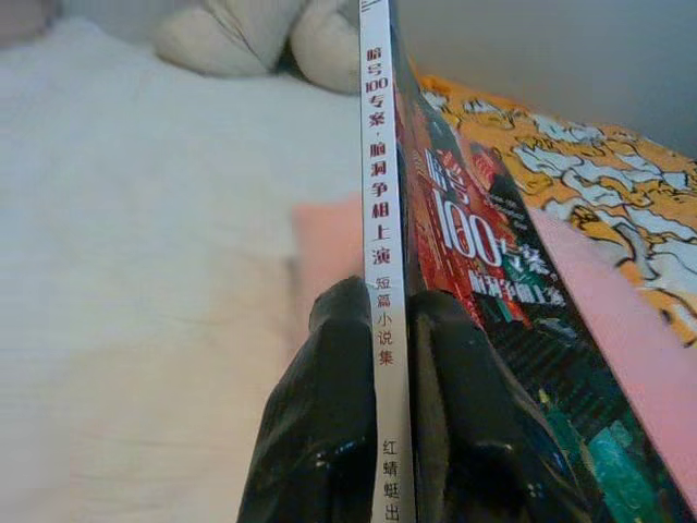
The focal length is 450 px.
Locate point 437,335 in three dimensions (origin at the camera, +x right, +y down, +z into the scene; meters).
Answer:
(0.014, 0.012, 0.075)

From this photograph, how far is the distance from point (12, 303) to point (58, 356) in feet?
0.230

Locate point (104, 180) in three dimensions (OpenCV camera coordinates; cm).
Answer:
(-27.7, -9.3, 49.0)

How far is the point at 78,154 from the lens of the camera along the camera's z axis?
0.524 m

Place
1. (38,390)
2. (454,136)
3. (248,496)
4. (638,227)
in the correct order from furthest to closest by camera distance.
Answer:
(638,227)
(38,390)
(454,136)
(248,496)

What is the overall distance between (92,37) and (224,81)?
318mm

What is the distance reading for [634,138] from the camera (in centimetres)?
116.2

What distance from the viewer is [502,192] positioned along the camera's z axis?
0.663 feet

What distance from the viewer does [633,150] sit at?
3.471 ft

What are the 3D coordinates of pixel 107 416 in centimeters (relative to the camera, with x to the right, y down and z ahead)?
(-15.0, 9.3, 26.9)

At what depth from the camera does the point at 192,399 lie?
29.5cm

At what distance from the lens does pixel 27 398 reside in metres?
0.265

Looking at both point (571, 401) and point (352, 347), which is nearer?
point (352, 347)

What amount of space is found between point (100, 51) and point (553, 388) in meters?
1.014

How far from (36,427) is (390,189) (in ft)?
0.875

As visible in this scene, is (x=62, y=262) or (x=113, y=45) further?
(x=113, y=45)

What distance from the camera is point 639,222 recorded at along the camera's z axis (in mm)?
694

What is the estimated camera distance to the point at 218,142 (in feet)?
2.055

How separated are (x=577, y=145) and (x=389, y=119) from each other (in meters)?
1.045

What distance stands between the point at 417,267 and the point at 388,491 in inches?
2.00

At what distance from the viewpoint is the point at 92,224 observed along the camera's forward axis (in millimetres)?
422

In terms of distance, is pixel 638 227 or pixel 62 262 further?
pixel 638 227

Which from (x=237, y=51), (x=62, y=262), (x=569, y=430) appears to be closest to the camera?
(x=569, y=430)
